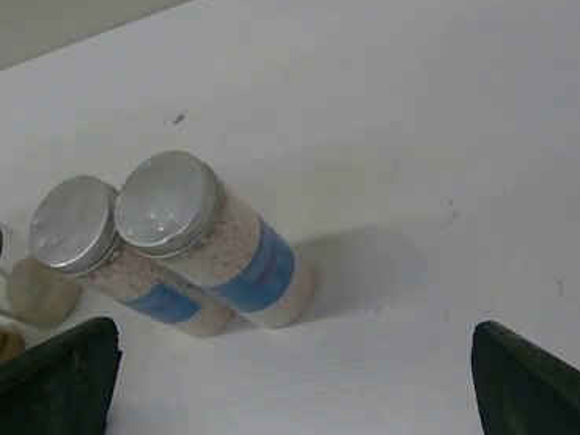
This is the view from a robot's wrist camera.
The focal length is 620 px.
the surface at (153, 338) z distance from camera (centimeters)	47.6
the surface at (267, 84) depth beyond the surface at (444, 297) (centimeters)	14.8
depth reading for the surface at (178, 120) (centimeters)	57.0
